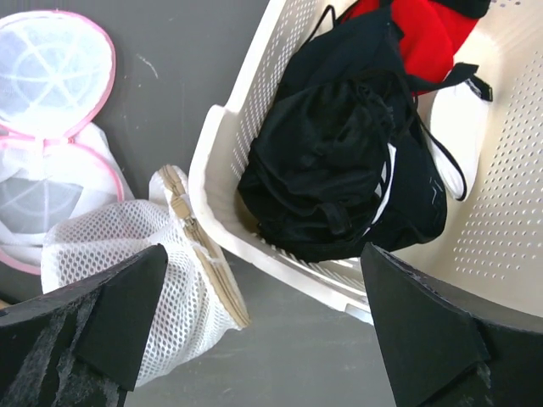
What's farther from the viewpoint: the spot at pixel (331, 197) or the spot at pixel (250, 247)? Tell me briefly.
The farther one is the spot at pixel (331, 197).
At what distance from the camera does the spot at pixel (298, 267) appear, in m? Tell me briefly.
Roughly 0.220 m from the viewpoint.
Report the depth value at the spot at pixel (423, 355). Answer in m. Tell me briefly.
Its depth is about 0.092 m.
